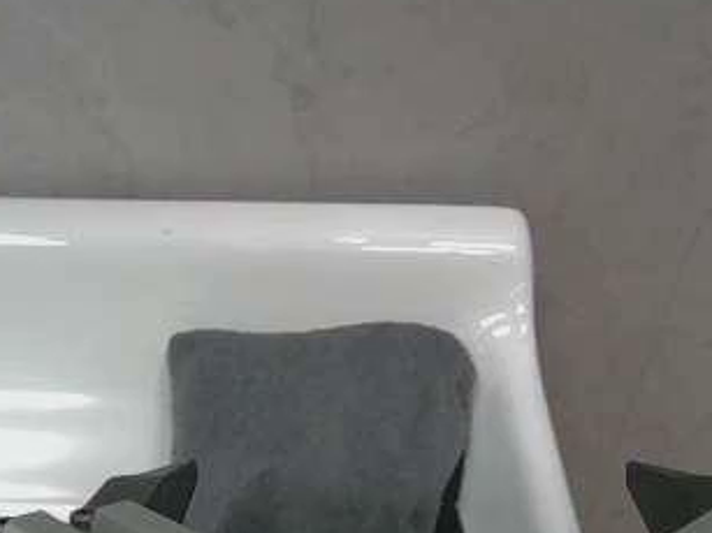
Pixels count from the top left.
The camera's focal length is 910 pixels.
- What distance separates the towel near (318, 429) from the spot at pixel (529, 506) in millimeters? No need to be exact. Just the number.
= 65
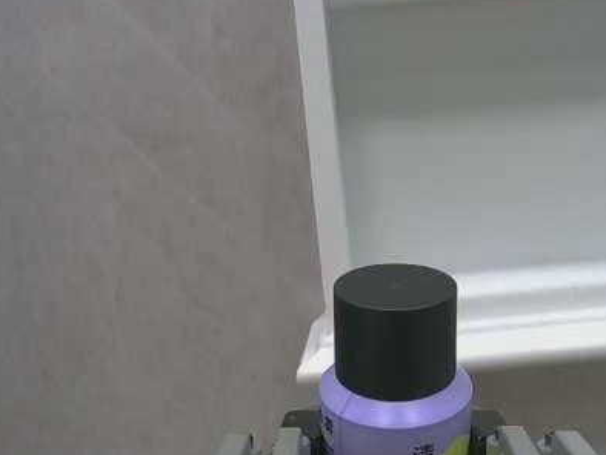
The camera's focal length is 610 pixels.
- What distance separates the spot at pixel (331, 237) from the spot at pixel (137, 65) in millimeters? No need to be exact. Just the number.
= 219
